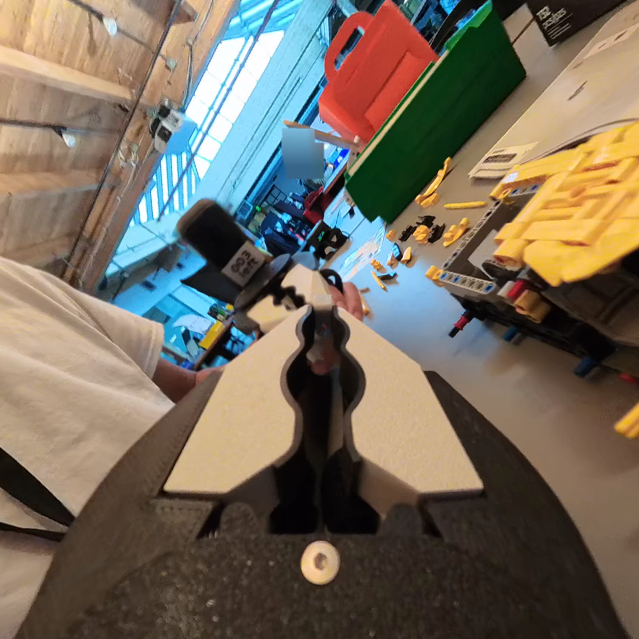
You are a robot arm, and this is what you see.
At what distance from the camera does the green box @ column 432, row 127 appear?
Options: 116.4cm | 49.0cm | 75.6cm
49.0cm
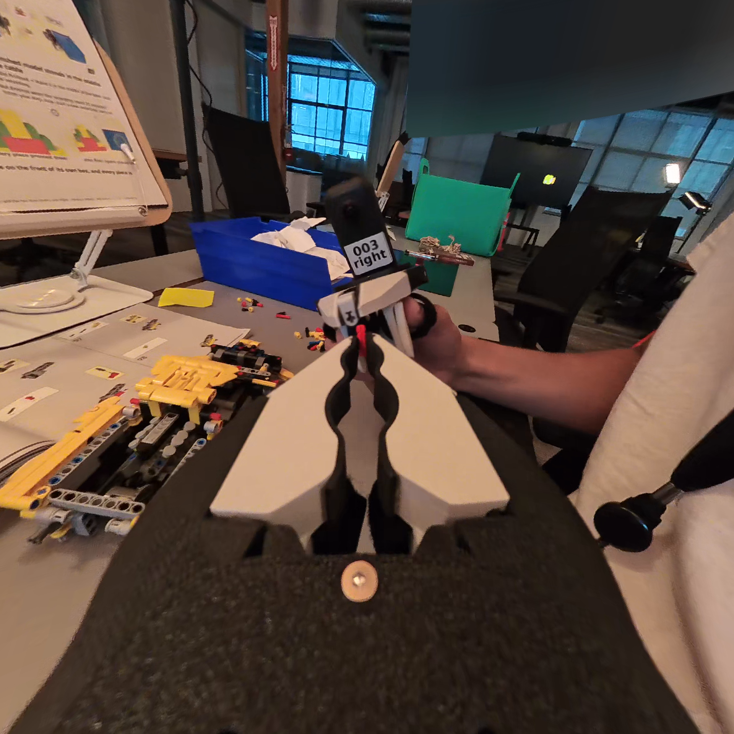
At what distance from the camera does the bench @ column 268, row 265 appear?
Options: 29.8cm | 16.2cm | 54.7cm
54.7cm
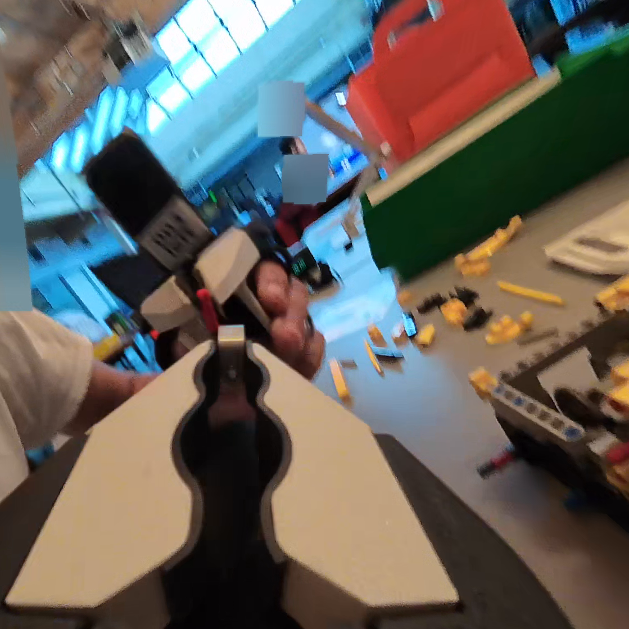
At what distance from the camera does the red pin @ column 204, row 302 appear?
Options: 8.1cm | 16.1cm
16.1cm
